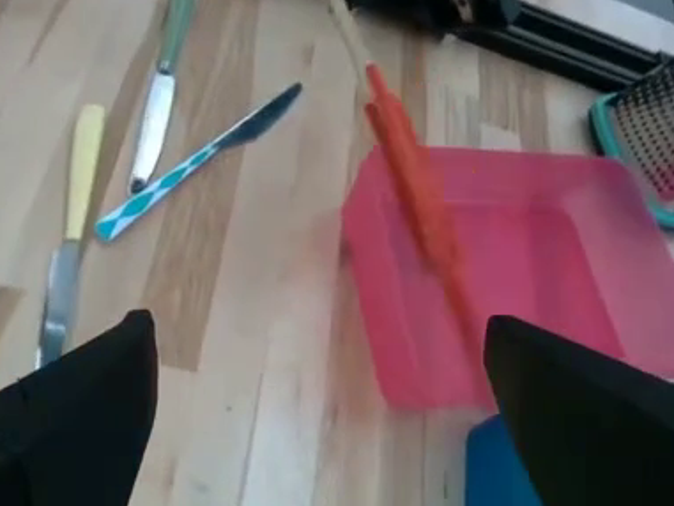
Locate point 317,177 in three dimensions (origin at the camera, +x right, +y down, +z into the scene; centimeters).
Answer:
(-1.7, -6.2, 47.4)

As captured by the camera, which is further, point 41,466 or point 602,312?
point 602,312

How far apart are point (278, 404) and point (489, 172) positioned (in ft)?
0.826

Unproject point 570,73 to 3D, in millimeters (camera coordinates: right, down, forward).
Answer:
(256, -199, 656)

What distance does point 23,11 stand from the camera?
0.436 metres

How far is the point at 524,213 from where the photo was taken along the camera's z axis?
540mm

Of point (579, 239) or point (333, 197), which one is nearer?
point (333, 197)

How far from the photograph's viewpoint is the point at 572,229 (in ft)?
1.820

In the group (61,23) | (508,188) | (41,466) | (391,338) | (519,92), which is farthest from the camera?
(519,92)

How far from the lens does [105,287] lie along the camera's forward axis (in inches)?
14.52

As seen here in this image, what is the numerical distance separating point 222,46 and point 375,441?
35.1 cm

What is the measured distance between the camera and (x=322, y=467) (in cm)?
37.4

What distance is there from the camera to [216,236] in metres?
0.416

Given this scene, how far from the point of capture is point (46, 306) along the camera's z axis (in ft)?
1.142

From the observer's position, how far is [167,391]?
0.357 meters

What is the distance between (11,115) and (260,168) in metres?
0.190

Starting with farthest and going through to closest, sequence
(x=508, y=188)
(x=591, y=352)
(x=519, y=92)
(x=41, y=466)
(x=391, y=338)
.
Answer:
(x=519, y=92) → (x=508, y=188) → (x=391, y=338) → (x=591, y=352) → (x=41, y=466)

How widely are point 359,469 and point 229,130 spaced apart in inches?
10.81

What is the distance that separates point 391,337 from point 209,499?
0.498ft

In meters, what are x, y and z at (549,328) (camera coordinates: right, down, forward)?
(0.174, 0.062, 0.497)

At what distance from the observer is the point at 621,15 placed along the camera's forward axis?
2.453 ft

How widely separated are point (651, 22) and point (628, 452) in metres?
0.845

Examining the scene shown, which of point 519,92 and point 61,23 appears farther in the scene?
point 519,92
